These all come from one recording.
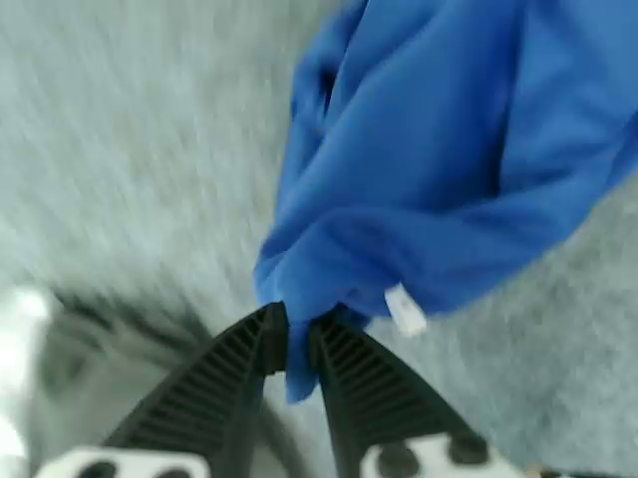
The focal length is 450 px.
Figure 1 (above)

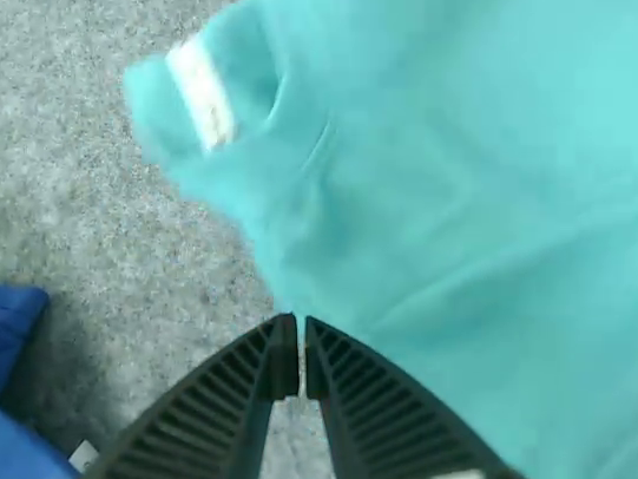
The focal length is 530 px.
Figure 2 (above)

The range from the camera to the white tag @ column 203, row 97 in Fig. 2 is 18.3cm.
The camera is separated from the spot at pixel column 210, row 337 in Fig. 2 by 19.1cm.
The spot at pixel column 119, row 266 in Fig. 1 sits 27.4cm from the camera.
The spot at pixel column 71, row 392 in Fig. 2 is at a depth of 20.1cm.
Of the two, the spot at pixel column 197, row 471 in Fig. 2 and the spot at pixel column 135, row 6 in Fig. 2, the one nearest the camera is the spot at pixel column 197, row 471 in Fig. 2.
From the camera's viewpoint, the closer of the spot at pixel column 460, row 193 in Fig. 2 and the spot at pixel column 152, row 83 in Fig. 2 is the spot at pixel column 460, row 193 in Fig. 2.
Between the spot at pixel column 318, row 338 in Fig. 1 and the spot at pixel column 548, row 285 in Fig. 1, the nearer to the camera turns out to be the spot at pixel column 318, row 338 in Fig. 1.
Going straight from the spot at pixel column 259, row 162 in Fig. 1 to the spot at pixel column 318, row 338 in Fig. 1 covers 15.3cm.
